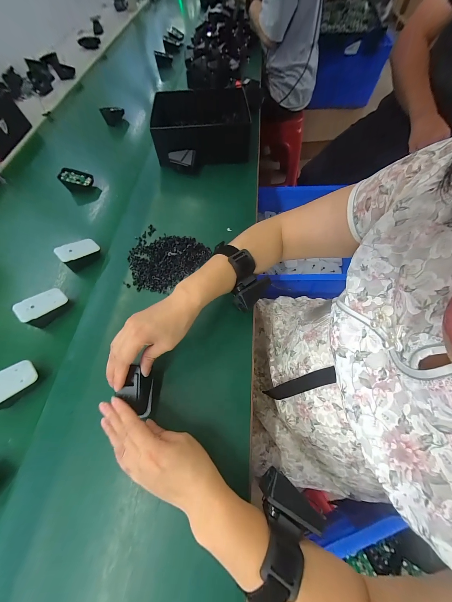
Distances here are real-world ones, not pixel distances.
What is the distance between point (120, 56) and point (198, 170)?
2.740 feet

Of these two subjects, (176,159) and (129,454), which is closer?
(129,454)

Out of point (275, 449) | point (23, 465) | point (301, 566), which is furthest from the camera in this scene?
point (275, 449)

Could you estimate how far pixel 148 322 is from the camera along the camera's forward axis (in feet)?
0.839

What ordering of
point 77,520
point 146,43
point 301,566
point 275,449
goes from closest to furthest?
point 301,566 → point 77,520 → point 275,449 → point 146,43

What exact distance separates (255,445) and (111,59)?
139.0 cm

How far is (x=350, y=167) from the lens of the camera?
0.824m

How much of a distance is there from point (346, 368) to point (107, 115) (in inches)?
33.52

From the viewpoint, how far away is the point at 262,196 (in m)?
0.782

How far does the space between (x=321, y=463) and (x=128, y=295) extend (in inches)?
17.02

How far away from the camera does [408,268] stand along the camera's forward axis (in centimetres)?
19.2

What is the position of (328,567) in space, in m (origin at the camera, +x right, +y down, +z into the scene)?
(0.099, 0.257, 0.209)

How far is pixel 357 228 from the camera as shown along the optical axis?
0.248 metres

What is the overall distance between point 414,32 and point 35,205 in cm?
112.2

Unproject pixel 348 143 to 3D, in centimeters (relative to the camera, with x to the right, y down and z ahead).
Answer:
(43.0, -55.2, 76.1)

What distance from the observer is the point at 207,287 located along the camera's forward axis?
28.4 cm

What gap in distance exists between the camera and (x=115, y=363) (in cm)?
26.1

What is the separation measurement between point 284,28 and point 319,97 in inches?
15.44

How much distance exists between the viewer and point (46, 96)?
674mm

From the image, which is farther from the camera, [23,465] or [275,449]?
[275,449]

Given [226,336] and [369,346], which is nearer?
[369,346]

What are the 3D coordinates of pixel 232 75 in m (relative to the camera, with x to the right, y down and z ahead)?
(0.019, -0.722, 0.696)

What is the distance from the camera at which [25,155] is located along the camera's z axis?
24.19 inches
